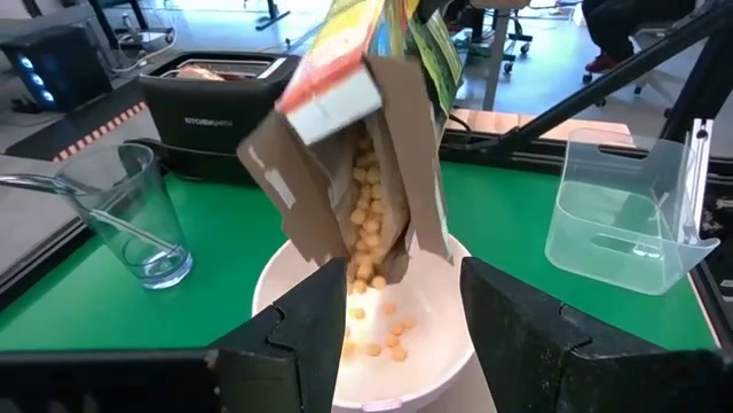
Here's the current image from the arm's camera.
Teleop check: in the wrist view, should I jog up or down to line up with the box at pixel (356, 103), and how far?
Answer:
up: 0.043 meters
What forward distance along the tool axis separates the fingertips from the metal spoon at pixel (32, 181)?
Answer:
0.195 meters
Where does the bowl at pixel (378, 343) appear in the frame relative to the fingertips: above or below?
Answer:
below
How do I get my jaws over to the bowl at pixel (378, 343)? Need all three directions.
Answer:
left: 0.004 meters; down: 0.160 meters; forward: 0.163 meters
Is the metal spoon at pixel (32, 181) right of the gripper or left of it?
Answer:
left
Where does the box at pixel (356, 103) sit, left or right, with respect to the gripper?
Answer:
left
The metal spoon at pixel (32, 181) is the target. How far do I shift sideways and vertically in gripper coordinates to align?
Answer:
left: 0.290 meters; down: 0.026 meters
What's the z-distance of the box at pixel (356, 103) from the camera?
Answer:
0.166 meters
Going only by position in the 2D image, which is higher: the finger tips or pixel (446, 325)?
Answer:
the finger tips
